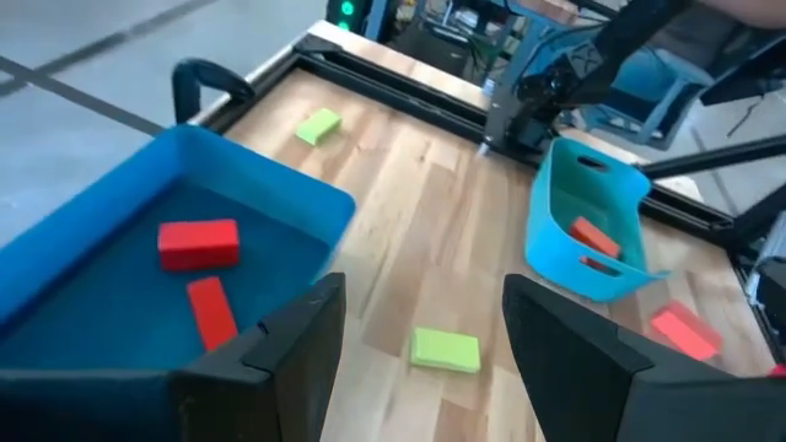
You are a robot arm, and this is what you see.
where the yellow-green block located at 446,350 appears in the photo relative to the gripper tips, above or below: below
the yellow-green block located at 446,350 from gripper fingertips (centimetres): 26
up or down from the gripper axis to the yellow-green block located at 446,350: down
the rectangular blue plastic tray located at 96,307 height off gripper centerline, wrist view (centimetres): down 11
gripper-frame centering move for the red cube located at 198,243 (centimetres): left 17 and down 7
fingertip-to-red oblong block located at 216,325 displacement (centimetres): left 15, down 12 and forward 16
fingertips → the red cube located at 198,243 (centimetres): 28
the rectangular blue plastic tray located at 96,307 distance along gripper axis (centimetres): 16
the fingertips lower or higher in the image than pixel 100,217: lower
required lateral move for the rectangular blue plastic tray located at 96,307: left
